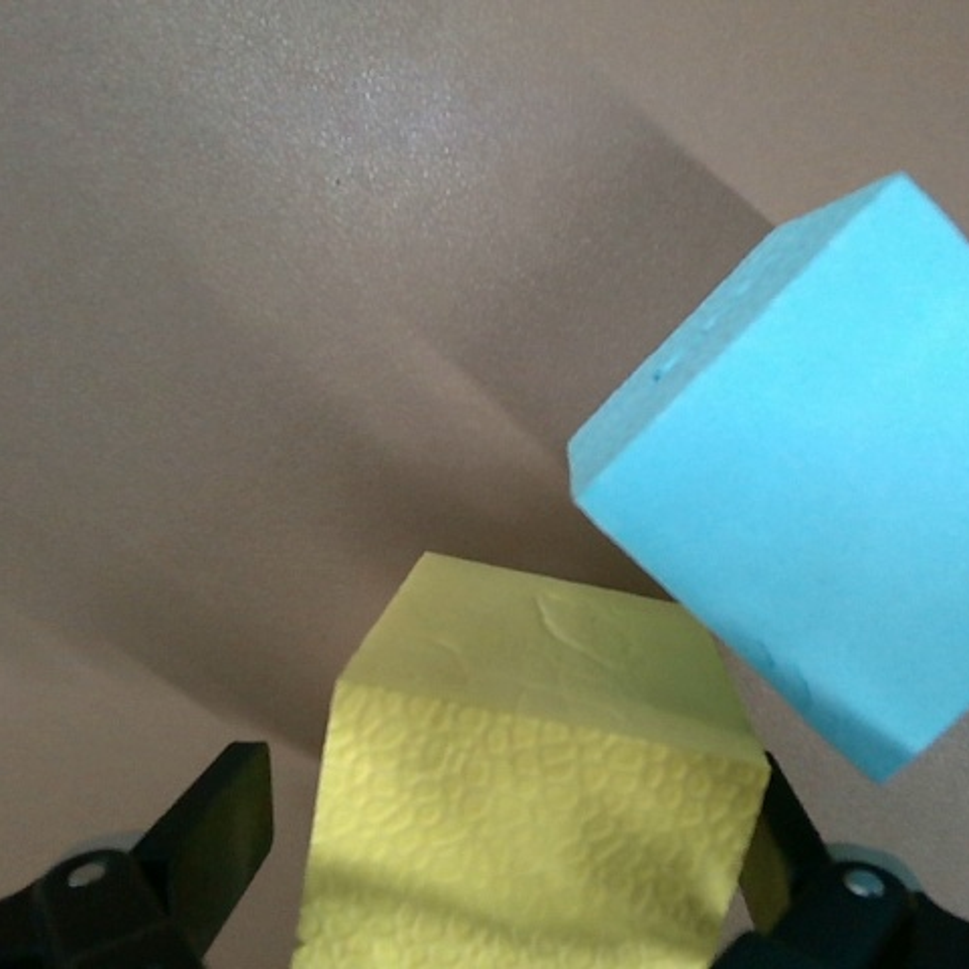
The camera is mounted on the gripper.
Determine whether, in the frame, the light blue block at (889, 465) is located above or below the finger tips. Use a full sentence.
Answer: In the frame, the light blue block at (889, 465) is above the finger tips.
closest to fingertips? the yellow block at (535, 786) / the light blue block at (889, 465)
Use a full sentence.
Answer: Looking at the yellow block at (535, 786) and the light blue block at (889, 465), the one closer to the robot's fingers is the yellow block.
